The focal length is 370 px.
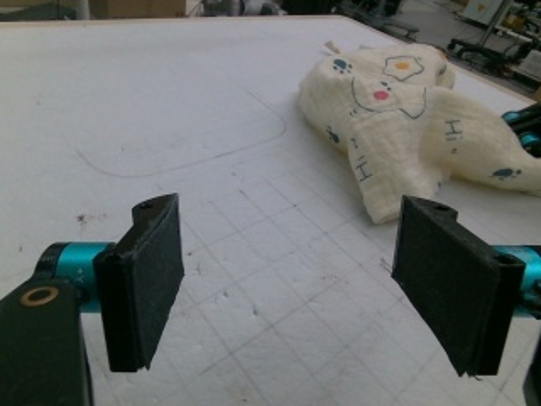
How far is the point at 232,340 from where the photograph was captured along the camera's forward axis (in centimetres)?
13.8

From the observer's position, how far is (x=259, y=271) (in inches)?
6.51

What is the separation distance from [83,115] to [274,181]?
0.422 feet

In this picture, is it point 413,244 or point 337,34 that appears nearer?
point 413,244

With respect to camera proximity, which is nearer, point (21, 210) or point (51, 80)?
point (21, 210)

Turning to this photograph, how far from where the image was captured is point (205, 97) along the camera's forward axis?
0.918ft

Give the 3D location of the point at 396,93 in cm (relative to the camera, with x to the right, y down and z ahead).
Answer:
(7.7, -6.7, 22.7)

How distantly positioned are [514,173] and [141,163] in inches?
9.45

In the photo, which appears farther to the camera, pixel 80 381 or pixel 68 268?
pixel 68 268

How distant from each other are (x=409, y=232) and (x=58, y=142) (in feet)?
0.63

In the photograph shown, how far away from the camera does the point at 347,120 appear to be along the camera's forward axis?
22.6 centimetres

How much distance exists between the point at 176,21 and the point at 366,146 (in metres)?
0.30

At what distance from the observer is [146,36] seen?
13.75 inches

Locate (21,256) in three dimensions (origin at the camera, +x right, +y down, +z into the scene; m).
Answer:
(-0.101, 0.022, 0.144)

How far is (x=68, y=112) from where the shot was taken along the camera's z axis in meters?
0.23

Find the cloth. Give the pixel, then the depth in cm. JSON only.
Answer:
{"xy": [403, 109], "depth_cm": 22.2}

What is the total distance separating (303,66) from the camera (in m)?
0.38

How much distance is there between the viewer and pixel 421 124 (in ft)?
0.74
